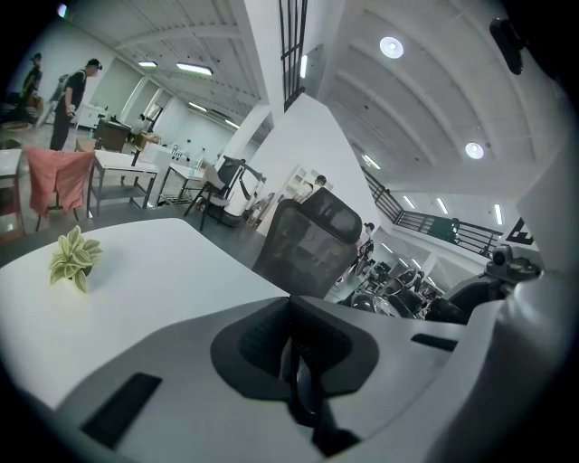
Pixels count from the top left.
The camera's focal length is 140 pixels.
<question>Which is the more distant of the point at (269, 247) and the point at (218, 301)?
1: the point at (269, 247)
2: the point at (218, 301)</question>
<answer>1</answer>
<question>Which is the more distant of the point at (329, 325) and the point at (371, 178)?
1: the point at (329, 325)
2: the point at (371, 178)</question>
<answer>2</answer>
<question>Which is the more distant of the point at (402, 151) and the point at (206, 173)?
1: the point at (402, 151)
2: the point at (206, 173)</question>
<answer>1</answer>
